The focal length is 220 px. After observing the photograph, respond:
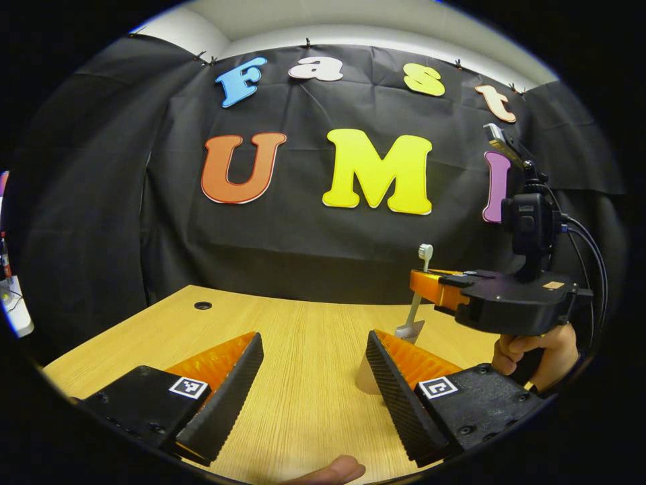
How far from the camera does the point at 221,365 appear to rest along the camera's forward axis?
91 mm

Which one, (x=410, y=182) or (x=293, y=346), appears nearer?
(x=293, y=346)

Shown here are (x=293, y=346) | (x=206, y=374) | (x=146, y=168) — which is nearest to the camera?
(x=206, y=374)

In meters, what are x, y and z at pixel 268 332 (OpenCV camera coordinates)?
(-0.120, 0.224, 0.424)

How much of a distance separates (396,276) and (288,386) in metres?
0.495

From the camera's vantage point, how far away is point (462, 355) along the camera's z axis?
336 mm

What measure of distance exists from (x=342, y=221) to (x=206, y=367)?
579 mm

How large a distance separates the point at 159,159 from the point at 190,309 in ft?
1.984

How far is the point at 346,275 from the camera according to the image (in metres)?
0.640

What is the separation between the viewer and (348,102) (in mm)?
609

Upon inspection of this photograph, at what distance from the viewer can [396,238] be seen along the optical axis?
24.83 inches

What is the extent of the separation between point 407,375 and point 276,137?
0.744 metres

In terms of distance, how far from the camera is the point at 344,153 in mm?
617

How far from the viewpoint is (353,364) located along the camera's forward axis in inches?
13.28

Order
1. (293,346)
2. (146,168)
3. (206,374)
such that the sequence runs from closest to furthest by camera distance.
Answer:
1. (206,374)
2. (293,346)
3. (146,168)

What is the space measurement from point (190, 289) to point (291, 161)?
0.561 m

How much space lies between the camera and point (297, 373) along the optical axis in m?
0.298

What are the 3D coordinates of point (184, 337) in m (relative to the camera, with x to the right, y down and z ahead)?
(-0.281, 0.217, 0.331)

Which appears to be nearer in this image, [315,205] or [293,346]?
[293,346]

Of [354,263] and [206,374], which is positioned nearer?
[206,374]

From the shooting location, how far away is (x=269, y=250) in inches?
24.74

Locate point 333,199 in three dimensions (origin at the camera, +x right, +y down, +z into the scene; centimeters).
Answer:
(3.1, -14.7, 62.7)

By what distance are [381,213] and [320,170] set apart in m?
0.238
